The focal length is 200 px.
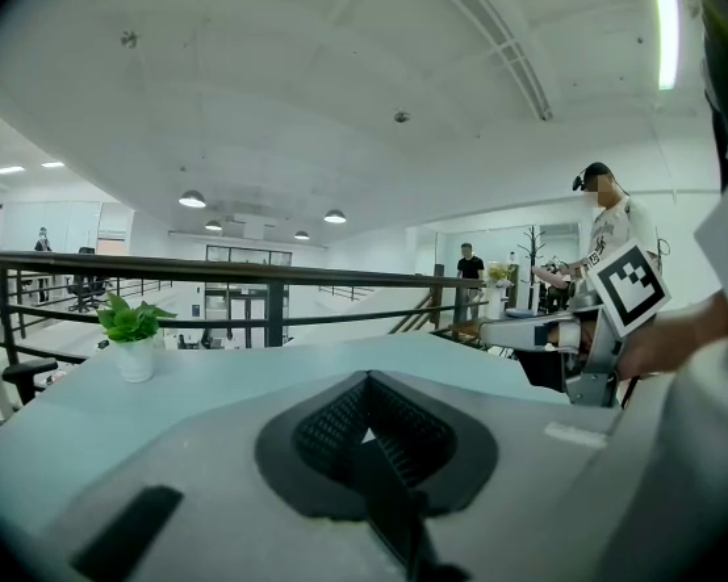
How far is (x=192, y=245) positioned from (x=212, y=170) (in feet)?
9.002

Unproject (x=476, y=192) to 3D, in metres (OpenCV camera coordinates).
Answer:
(1.861, -1.604, 2.780)

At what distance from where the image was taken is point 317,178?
4502 millimetres

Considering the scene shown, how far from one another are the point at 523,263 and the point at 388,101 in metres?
3.235

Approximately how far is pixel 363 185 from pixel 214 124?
3.711 meters

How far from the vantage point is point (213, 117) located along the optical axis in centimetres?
214.0

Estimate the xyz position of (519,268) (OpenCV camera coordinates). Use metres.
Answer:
(2.392, -0.309, 2.577)

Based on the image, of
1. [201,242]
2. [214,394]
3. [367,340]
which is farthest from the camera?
[201,242]

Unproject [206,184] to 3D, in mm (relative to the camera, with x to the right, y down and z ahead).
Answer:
(-4237, -2787, 4058)

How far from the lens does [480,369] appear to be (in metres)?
0.528

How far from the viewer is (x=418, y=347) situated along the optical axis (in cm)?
72.6

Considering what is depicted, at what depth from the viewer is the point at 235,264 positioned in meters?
0.676

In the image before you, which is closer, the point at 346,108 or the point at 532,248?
the point at 532,248

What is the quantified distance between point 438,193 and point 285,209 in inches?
190.44

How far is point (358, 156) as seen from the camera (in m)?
3.716

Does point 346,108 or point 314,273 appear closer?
point 314,273

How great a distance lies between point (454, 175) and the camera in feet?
10.047

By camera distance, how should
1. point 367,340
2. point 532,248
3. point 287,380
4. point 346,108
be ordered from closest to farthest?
point 287,380
point 367,340
point 532,248
point 346,108

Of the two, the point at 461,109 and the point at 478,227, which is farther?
the point at 478,227

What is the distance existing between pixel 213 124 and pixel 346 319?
4170mm

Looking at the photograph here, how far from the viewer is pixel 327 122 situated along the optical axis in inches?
106.54

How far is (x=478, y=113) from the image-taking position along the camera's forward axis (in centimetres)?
214.8

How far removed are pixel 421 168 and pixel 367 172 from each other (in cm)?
135.5
